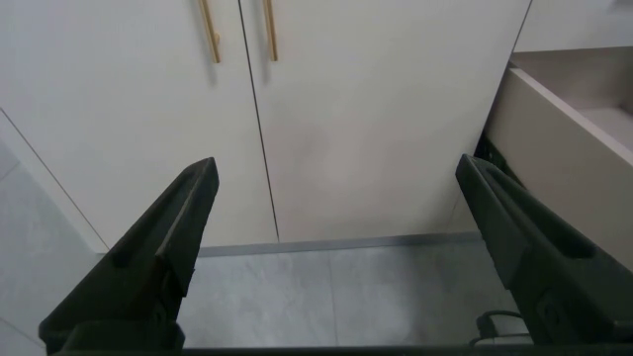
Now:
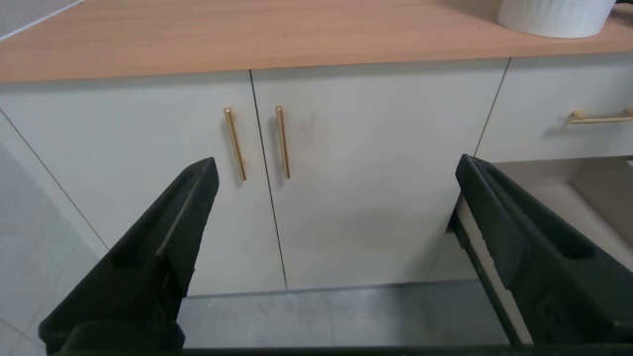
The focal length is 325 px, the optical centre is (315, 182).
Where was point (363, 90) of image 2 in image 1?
out of view
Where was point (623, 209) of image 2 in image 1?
out of view
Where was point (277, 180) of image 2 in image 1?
[262, 71]
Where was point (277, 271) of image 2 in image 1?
[266, 215]
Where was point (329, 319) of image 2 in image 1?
[330, 281]
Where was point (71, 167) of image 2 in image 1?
out of view
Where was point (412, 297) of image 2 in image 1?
[427, 256]
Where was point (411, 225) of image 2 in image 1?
[430, 150]
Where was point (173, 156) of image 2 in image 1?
[123, 25]
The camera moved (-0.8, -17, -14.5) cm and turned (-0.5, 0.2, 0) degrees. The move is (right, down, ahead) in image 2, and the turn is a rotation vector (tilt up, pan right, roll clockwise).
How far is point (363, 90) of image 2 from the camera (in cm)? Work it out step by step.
In image 1: out of view, so can't triangulate
Depth ≈ 51.5 cm
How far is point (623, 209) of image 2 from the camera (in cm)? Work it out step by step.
In image 1: out of view, so can't triangulate
Depth ≈ 70.1 cm
